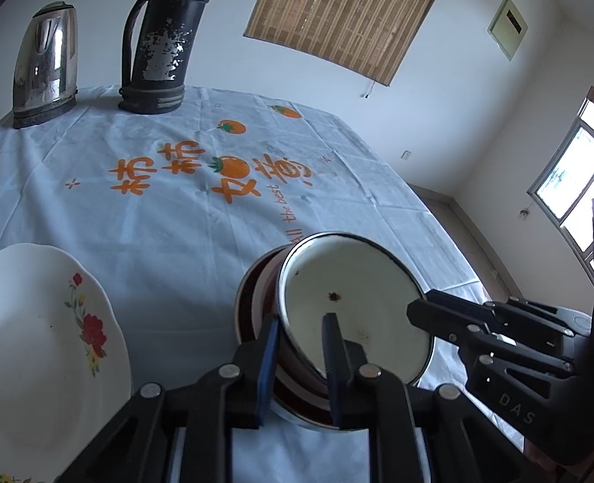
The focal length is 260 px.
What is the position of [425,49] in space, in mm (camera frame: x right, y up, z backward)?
(1029, 1588, -1507)

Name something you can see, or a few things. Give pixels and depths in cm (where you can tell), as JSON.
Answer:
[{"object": "tall black thermos", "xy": [160, 45]}, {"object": "steel kettle", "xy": [47, 66]}, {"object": "white enamel bowl", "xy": [353, 297], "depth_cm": 18.4}]

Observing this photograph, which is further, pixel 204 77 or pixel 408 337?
pixel 204 77

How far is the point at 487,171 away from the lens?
99.24 inches

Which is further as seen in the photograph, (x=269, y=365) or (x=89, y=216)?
(x=89, y=216)

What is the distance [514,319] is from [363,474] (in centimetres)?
15.0

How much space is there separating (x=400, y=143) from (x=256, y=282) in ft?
8.106

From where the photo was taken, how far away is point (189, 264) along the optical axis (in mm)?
208

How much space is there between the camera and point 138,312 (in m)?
0.161

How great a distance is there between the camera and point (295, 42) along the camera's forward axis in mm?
1379

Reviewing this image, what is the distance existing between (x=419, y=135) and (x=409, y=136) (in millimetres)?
116

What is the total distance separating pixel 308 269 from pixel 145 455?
0.144 m

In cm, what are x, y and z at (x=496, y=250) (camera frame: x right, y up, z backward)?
(236.4, -7.4, -244.4)

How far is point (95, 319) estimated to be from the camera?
0.112m

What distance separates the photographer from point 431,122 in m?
2.087

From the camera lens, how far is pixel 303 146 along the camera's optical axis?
1.530 ft

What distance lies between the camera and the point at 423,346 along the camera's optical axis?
14.3cm

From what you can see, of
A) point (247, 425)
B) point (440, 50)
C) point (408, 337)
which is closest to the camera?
point (247, 425)
